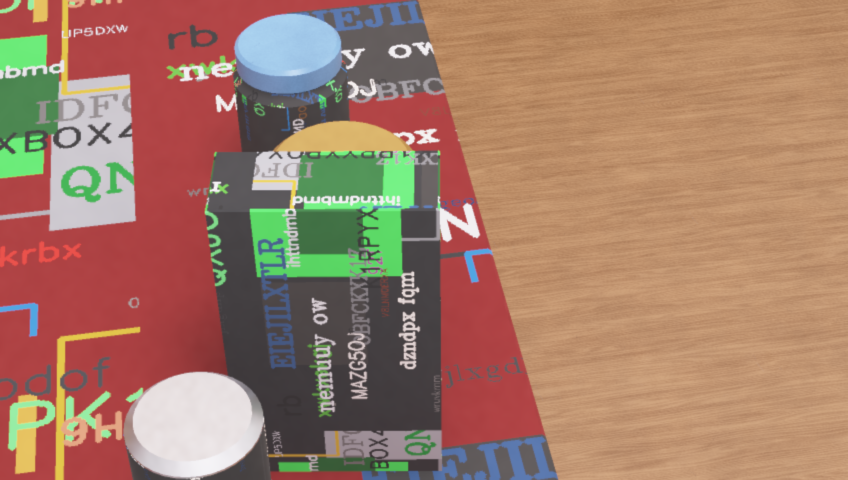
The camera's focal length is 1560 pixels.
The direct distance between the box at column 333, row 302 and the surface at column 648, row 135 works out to 67.9 inches.
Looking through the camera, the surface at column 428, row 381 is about 27.6 inches away.
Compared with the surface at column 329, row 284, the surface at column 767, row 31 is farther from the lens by 74.0 inches.
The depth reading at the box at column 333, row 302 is 26.3 inches.
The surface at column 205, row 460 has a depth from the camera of 22.7 inches.
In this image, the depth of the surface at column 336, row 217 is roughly 25.1 inches.
